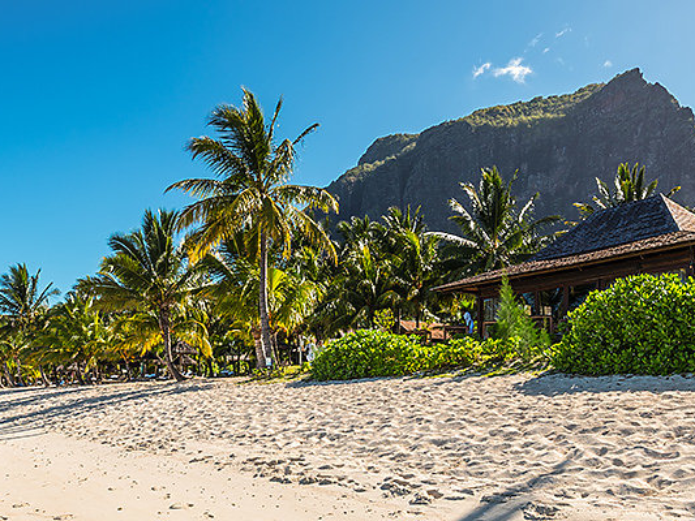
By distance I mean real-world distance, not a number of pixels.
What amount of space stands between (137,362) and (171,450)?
42.1m

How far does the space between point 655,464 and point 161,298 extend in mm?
21672

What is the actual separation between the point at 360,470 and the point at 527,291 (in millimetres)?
13509

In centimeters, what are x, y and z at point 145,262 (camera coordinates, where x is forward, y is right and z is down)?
(2429, -754, 6)

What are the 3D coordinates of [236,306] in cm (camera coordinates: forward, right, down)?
(2292, -389, 159)

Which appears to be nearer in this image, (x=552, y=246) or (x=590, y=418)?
(x=590, y=418)

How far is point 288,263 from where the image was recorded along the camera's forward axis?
28493 mm

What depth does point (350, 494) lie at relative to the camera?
4.91 m

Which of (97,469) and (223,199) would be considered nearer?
(97,469)

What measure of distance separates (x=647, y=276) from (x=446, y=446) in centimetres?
552

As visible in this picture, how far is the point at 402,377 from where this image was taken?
12876mm

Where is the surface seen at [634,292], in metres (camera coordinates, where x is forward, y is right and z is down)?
(9.83, 3.96, 0.44)

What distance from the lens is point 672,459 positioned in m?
4.84

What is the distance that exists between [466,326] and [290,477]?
1002 inches

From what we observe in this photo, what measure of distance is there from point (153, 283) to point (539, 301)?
43.7ft

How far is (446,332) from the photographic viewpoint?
98.8 feet

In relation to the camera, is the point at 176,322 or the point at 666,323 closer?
the point at 666,323

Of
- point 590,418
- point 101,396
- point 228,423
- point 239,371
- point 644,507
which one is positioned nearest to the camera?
point 644,507

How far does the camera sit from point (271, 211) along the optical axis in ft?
56.2

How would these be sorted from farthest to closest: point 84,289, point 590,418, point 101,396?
point 84,289 → point 101,396 → point 590,418

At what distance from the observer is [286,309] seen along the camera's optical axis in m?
23.0

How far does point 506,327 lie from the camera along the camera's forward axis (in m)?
14.0

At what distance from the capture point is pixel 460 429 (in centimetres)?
668
